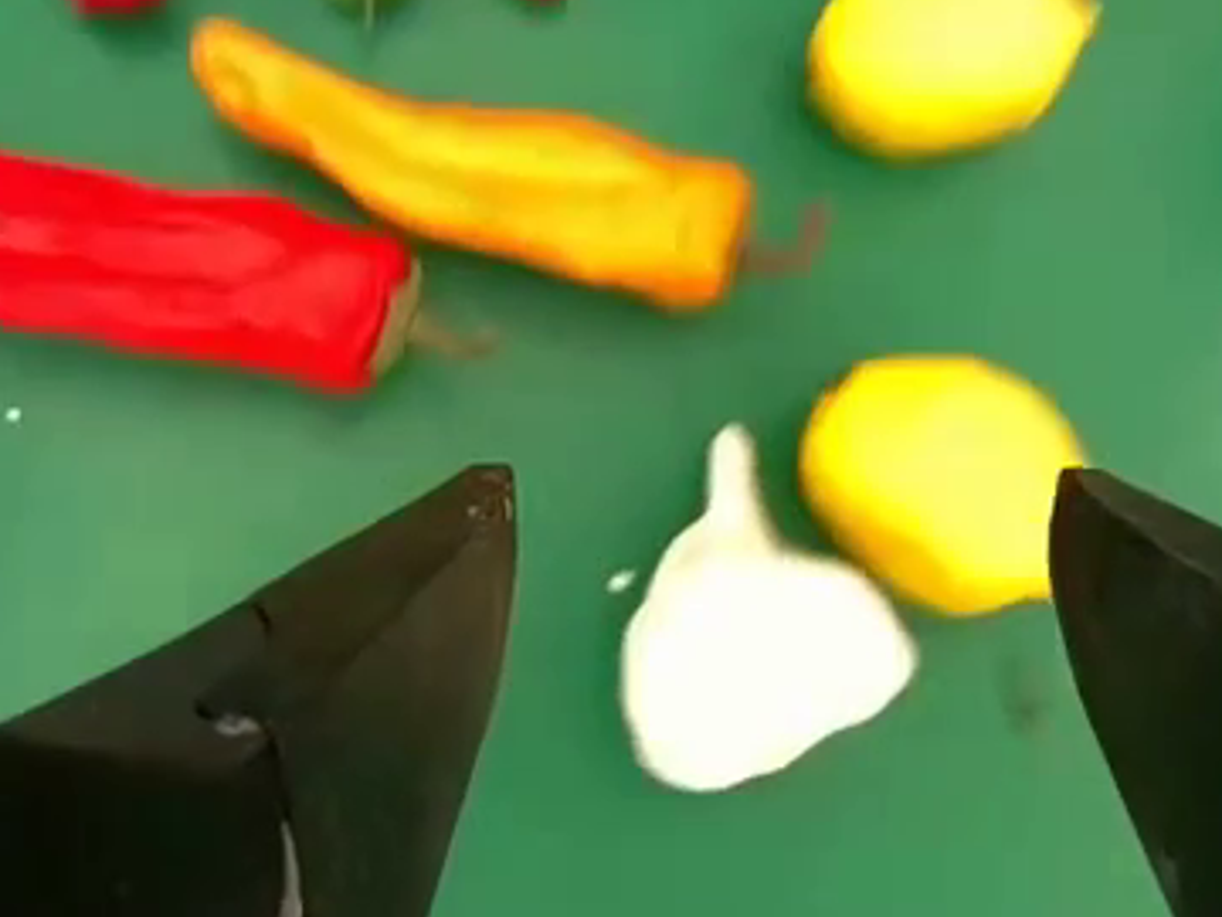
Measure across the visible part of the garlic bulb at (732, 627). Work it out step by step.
Physical size ≈ 4.9 cm
Edges: (626, 717), (816, 557)
Size in pixels = √((816 - 626)² + (717 - 557)²) = 248 px
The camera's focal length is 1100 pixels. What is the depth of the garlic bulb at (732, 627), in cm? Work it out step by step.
Depth = focal length · physical size / size in pixels = 1100 · 4.9 / 248 = 21.7 cm
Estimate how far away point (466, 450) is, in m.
0.244
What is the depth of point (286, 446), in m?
0.233
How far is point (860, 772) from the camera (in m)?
0.249
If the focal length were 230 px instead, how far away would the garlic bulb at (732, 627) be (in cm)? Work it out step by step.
Depth = focal length · physical size / size in pixels = 230 · 4.9 / 248 = 4.5 cm
